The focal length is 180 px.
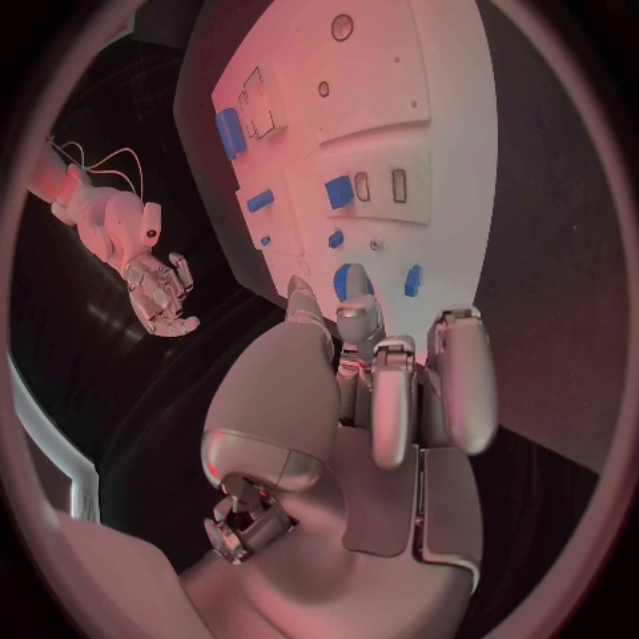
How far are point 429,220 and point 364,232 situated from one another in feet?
0.23

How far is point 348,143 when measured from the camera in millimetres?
137

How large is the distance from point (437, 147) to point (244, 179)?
29.5cm

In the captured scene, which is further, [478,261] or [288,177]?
[288,177]

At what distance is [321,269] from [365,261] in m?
0.08

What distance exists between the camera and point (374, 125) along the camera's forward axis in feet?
0.36

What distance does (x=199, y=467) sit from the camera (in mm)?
449

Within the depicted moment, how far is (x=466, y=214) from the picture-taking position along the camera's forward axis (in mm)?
107

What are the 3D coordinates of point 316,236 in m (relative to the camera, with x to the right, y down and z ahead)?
(-0.009, -0.092, 0.233)

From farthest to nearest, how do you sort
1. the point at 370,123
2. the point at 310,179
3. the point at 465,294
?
the point at 310,179 → the point at 465,294 → the point at 370,123

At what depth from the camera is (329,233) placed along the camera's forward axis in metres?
0.22

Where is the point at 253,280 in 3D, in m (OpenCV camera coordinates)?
(-0.186, -0.090, 0.464)

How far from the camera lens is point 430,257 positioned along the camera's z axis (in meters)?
0.15

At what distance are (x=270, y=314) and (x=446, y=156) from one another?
0.83 metres

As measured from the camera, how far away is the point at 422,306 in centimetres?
18.1

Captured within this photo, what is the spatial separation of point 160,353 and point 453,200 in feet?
4.79

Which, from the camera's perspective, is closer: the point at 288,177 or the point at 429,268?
the point at 429,268

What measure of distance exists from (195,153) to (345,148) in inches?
18.73

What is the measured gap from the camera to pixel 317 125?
138mm

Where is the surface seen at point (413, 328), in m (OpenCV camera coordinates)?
(0.110, 0.006, 0.204)

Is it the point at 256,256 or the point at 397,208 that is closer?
the point at 397,208

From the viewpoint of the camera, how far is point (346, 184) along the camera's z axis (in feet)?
0.49

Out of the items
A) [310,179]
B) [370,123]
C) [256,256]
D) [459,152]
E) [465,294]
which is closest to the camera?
[459,152]
